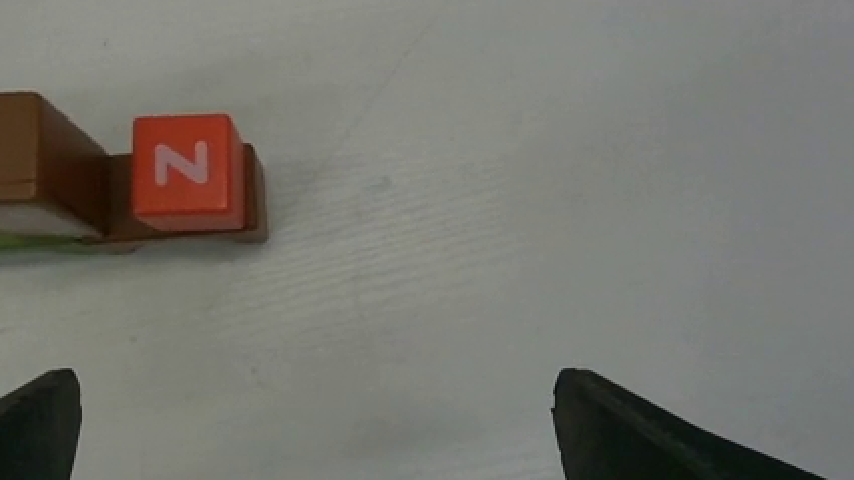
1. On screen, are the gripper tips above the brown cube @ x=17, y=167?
no
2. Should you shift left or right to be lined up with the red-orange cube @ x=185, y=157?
left
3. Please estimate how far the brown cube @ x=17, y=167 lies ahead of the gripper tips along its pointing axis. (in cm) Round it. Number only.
6
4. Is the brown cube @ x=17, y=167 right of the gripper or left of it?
left
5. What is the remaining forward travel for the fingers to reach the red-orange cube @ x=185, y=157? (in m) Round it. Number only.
0.09
